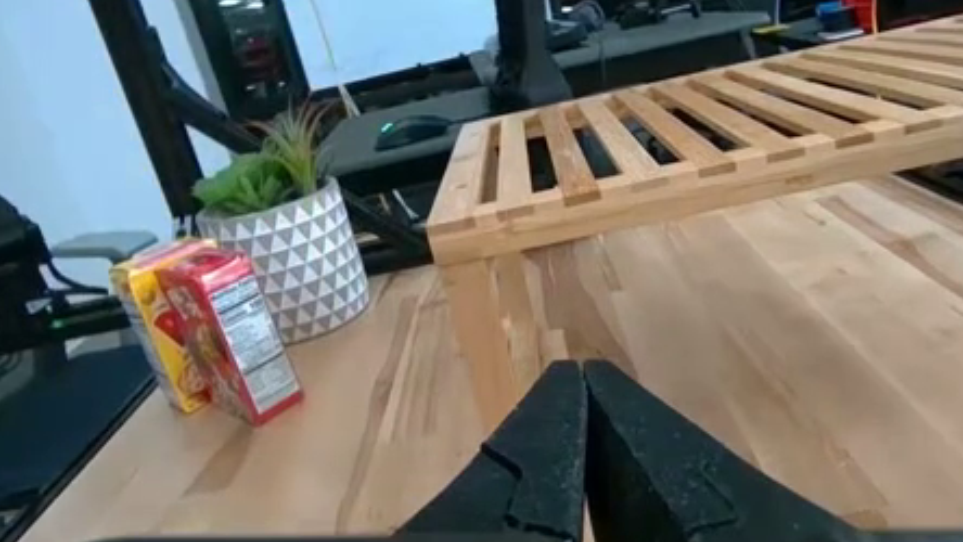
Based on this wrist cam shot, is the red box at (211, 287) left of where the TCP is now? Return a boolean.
true
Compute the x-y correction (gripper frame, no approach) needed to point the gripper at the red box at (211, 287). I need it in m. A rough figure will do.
left 0.23 m and down 0.13 m
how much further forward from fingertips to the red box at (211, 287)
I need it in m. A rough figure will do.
approx. 0.35 m
